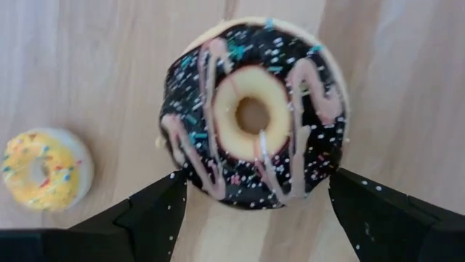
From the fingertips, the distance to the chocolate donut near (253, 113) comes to 1.2 inches.
